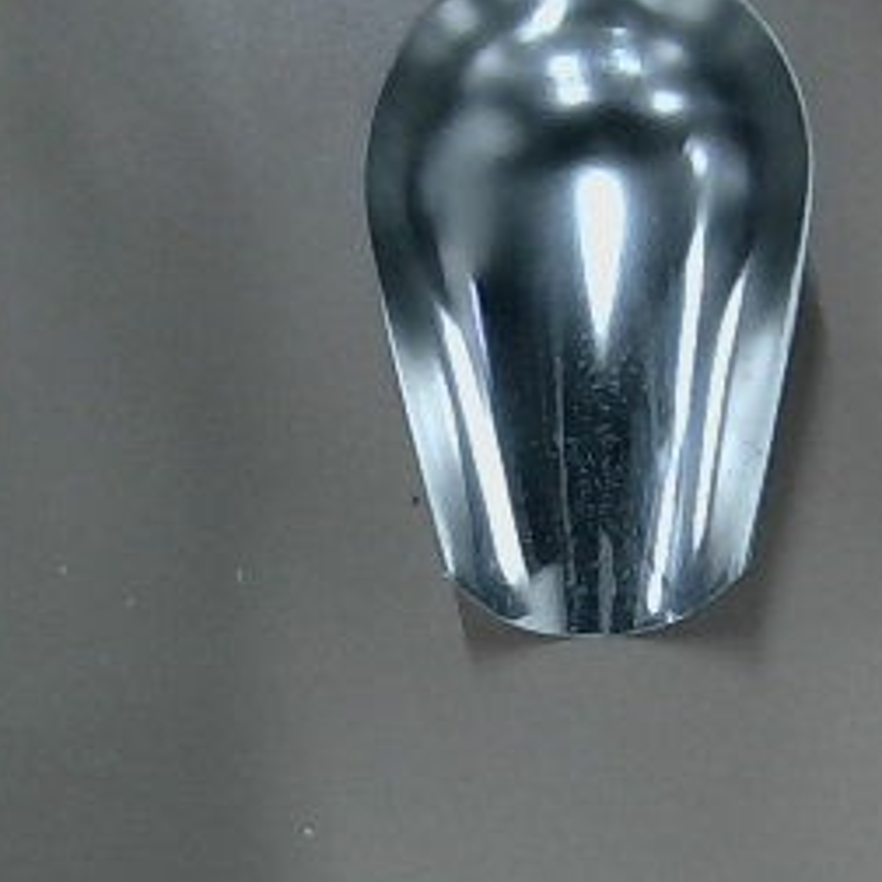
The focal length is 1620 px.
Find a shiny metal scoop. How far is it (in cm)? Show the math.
Pixel: (586, 159)
Endpoints: (376, 243), (803, 243)
Span in the image = 803 - 376 = 427 px
True span ≈ 9.3 cm
Distance = focal length * true span / span in the image = 1620 * 9.3 / 427 = 35.3 cm
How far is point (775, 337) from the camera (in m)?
0.35
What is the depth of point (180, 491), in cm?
39.2
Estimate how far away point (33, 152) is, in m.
0.40
